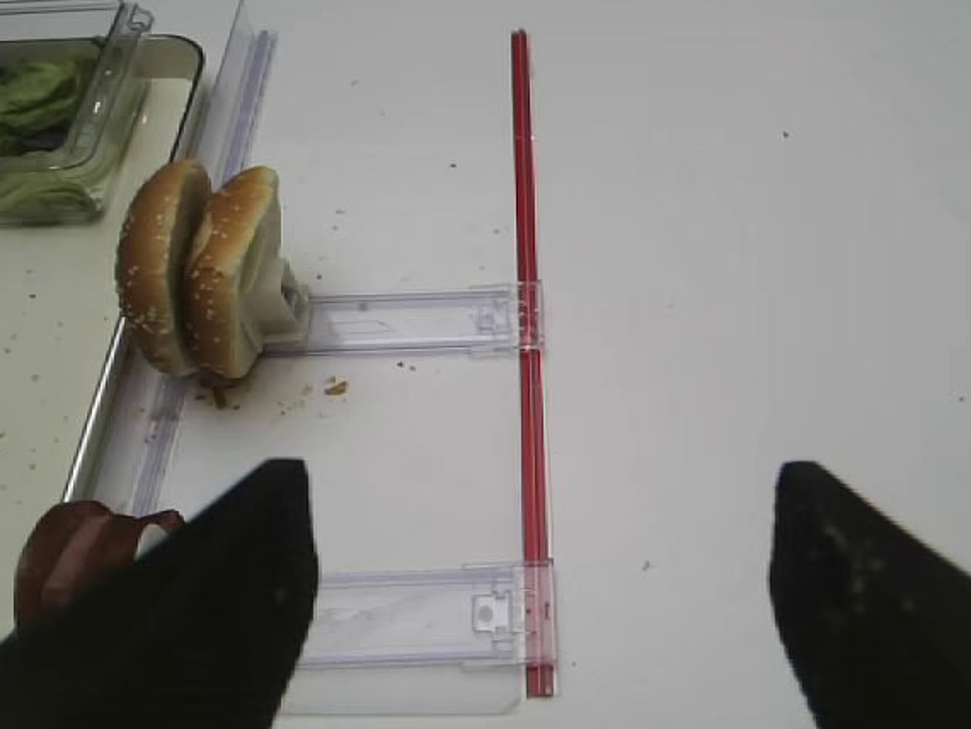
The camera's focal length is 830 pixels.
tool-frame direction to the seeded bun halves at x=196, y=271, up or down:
down
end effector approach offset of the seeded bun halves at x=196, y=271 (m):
0.209
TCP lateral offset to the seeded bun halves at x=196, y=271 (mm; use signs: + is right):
-135
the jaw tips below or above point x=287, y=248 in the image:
below
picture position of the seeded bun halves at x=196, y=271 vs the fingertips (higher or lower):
higher
